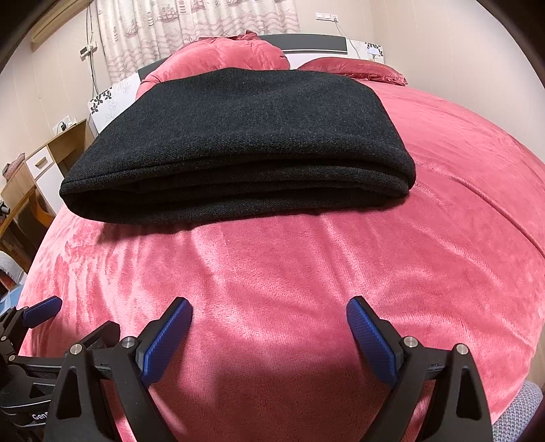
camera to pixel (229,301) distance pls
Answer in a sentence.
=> From where the picture was taken, pixel (229,301) is about 13.0 centimeters away.
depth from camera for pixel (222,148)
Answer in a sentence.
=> Seen from the camera, pixel (222,148) lies at a depth of 11.9 centimeters.
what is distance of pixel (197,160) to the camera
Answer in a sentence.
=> From the lens, pixel (197,160) is about 12.3 centimeters away.
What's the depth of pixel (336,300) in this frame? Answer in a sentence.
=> The camera sees pixel (336,300) at a depth of 12.2 centimeters.
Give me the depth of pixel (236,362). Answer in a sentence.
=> The camera sees pixel (236,362) at a depth of 10.4 centimeters.
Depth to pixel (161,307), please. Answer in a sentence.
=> From where the picture was taken, pixel (161,307) is about 13.1 centimeters away.
